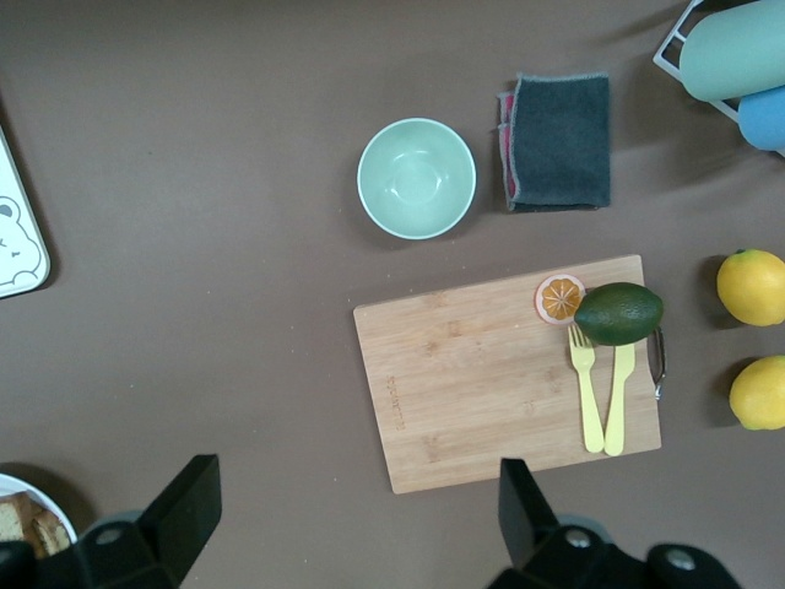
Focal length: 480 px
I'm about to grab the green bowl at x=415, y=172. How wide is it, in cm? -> About 12.0 cm.
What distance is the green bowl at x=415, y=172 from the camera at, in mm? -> About 519 mm.
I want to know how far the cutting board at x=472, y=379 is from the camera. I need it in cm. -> About 55.6 cm.
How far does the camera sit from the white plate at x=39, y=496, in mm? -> About 576 mm.
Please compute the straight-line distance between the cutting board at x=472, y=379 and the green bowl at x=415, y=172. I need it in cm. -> About 24.6 cm.
